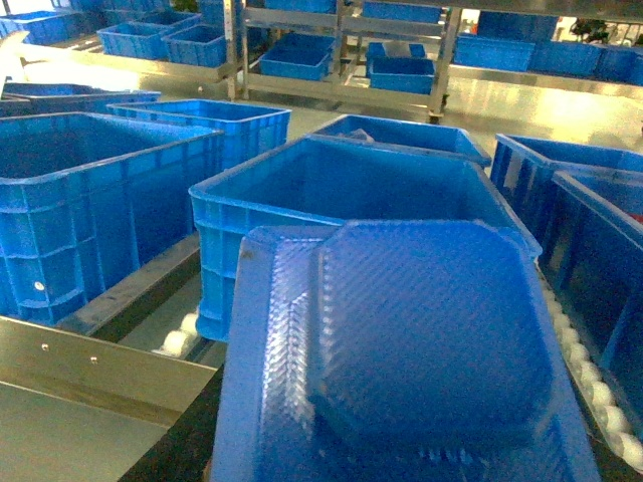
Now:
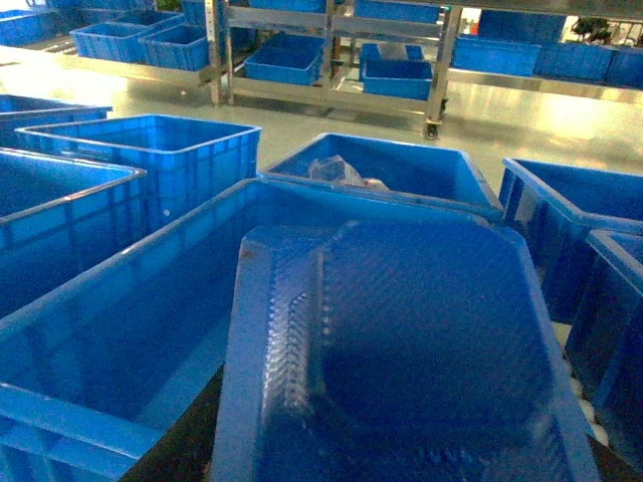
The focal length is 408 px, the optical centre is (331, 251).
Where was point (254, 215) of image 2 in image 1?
[303, 165]
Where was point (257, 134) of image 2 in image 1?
[288, 115]
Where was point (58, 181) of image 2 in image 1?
[153, 136]
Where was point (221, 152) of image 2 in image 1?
[264, 126]
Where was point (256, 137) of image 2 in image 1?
[287, 117]
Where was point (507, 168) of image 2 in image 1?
[499, 141]
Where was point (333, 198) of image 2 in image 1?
[363, 151]
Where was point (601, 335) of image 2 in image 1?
[561, 242]
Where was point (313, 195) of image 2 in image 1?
[349, 149]
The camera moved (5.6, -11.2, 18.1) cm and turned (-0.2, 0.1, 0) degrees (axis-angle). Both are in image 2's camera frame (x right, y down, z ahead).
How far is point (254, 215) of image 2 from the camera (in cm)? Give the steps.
Same point in image 1: (303, 165)
Lens distortion: small
Without the rotation = (303, 165) rotated by (0.2, -0.1, 0) degrees = (302, 164)
Shift in y = 164 - 215 = -51 px
Pixels from centre = 164 - 251 = -87 px
Depth = (focal length · move down - pixels from centre · move ahead) / shift = (408 · (-11.2) - (-87) · 18.1) / (-51) = (-4569.6 - (-1574.7)) / (-51) = -2994.9 / (-51) = 58.7 cm
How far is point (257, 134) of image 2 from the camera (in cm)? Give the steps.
Same point in image 1: (288, 115)
Lens distortion: small
Without the rotation = (288, 115) rotated by (0.2, -0.1, 0) degrees = (287, 113)
Shift in x = 287 - 257 = 30 px
Pixels from centre = 287 - 331 = -44 px
Depth = (focal length · move right - pixels from centre · move ahead) / shift = (408 · 5.6 - (-44) · 18.1) / 30 = (2284.8 - (-796.4)) / 30 = 3081.2 / 30 = 102.7 cm
